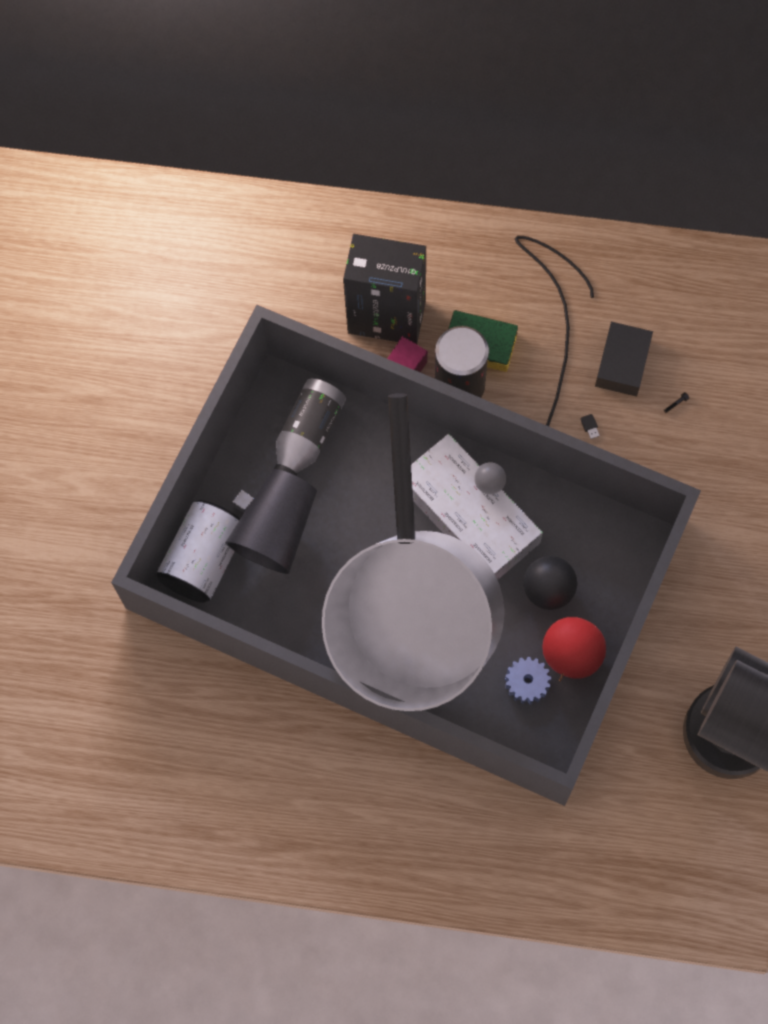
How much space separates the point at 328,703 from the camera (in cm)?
232.1

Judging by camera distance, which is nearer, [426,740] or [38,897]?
[426,740]

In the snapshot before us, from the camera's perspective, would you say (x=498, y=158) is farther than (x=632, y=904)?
Yes

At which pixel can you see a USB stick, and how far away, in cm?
(590, 426), 242.0 cm

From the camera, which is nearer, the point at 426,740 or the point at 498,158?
the point at 426,740

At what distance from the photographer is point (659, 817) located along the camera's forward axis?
2270 mm

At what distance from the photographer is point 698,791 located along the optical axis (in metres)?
2.279

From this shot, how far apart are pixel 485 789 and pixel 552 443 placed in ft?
1.415

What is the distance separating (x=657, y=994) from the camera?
3110 mm

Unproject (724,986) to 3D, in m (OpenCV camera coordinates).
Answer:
(0.565, 0.788, 3.112)

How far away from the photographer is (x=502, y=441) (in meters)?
2.379

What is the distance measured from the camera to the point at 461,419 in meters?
2.372

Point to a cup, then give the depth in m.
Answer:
(274, 522), 2.276 m

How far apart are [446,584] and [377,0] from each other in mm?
740

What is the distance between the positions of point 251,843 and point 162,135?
1090mm

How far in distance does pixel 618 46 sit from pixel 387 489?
0.633 meters

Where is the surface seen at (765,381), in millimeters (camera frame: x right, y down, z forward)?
(498, -170, 2445)

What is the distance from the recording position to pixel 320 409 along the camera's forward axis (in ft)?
7.812

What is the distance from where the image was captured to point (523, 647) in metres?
2.336
